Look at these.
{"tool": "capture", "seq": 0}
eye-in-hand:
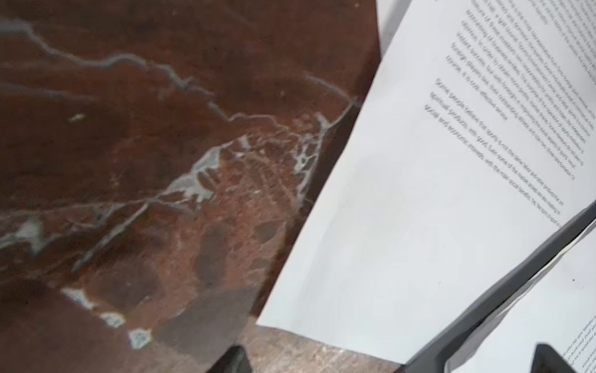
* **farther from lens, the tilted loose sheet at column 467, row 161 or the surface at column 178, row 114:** the tilted loose sheet at column 467, row 161
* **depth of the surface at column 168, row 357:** 13.8 cm
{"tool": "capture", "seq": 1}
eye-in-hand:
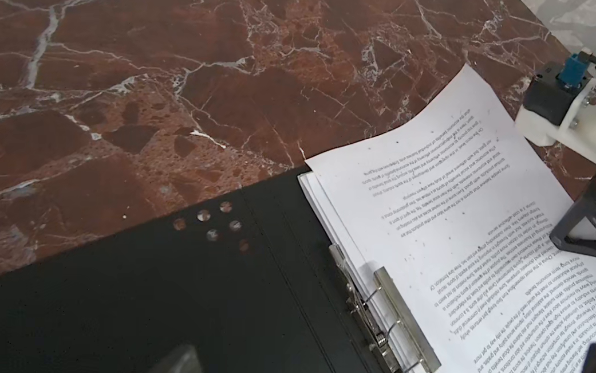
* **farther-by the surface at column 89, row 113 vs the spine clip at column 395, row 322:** 5.2 cm
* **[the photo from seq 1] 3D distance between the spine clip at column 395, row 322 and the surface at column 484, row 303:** 8.8 cm
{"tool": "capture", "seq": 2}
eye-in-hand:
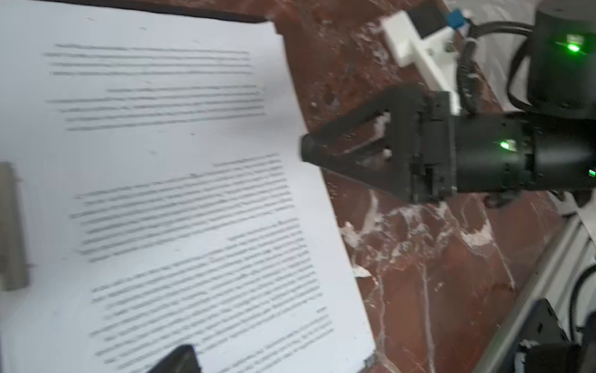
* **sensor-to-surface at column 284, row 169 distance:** 35.0 cm
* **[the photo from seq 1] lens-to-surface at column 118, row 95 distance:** 32.2 cm
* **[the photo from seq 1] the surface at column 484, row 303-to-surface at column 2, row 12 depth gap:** 4.6 cm
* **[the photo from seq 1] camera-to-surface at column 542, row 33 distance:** 55.4 cm
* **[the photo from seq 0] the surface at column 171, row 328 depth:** 13.6 cm
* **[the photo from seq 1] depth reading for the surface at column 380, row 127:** 36.4 cm
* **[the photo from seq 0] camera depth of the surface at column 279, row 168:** 14.2 cm
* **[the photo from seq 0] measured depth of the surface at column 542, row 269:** 21.5 cm
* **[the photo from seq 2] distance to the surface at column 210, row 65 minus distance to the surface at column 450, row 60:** 8.5 cm
